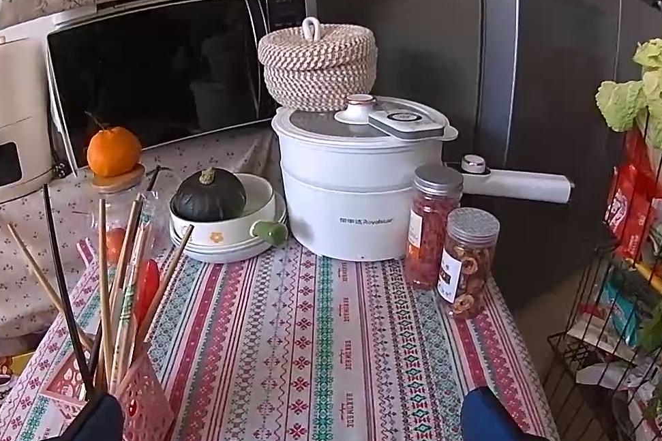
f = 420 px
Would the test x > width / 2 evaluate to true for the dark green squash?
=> no
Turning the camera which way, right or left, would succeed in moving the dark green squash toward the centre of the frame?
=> left
